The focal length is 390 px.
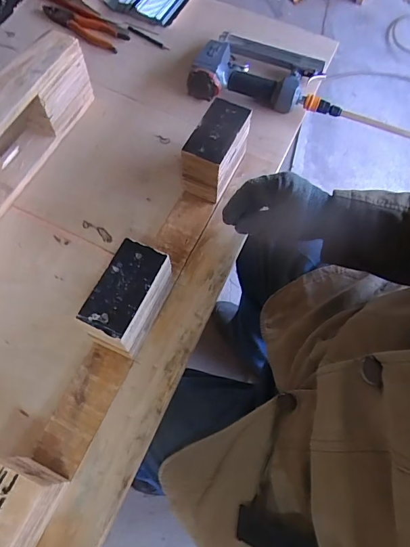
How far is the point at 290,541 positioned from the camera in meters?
0.372

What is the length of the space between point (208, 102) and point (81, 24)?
0.308 meters

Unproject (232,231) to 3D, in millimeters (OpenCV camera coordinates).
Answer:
(41, -62, 576)

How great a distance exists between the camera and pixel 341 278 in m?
0.596

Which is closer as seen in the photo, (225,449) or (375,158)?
(225,449)

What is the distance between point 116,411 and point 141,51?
0.650m

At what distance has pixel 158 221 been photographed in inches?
24.09

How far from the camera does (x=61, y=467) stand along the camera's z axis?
1.444 ft

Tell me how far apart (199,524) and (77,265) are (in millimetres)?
379

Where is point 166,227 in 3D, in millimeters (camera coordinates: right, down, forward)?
(-58, -70, 588)

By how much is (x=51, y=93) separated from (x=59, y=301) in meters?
0.316

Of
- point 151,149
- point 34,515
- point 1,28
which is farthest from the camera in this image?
point 1,28

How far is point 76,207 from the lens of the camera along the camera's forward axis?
0.601m

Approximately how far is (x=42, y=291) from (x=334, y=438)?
17.01 inches

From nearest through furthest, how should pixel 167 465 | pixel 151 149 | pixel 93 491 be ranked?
pixel 93 491, pixel 167 465, pixel 151 149

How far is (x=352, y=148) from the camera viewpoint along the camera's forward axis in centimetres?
138.0

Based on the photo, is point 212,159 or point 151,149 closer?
point 212,159

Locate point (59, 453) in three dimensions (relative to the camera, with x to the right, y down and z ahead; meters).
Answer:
(-0.169, 0.209, 0.446)

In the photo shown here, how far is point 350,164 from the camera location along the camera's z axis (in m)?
1.319

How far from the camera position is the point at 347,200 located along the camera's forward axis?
0.456 m

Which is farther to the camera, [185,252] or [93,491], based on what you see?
[185,252]

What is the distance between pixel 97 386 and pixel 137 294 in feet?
0.457

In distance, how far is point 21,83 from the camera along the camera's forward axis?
1.773 ft
